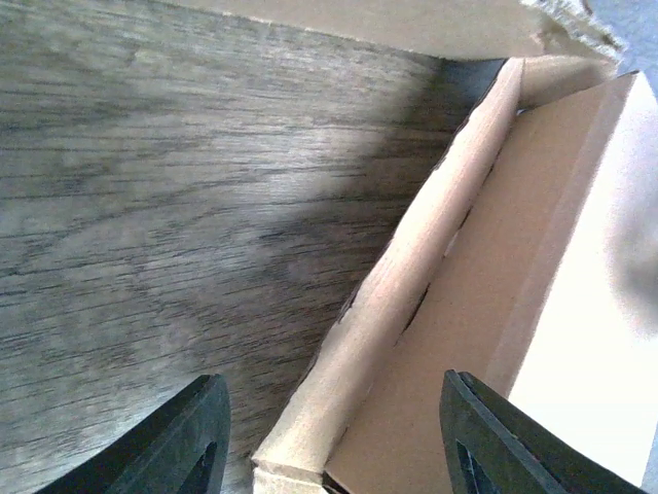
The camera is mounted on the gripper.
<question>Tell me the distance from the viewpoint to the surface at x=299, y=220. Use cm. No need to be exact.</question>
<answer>13 cm</answer>
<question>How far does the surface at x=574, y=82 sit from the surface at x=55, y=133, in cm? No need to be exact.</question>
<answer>18 cm</answer>
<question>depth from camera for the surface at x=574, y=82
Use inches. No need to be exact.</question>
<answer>6 in</answer>
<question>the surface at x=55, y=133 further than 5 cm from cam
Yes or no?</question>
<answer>Yes</answer>
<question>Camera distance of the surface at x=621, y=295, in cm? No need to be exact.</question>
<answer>14 cm</answer>
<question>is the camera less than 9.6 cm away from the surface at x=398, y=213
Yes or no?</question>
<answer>No</answer>
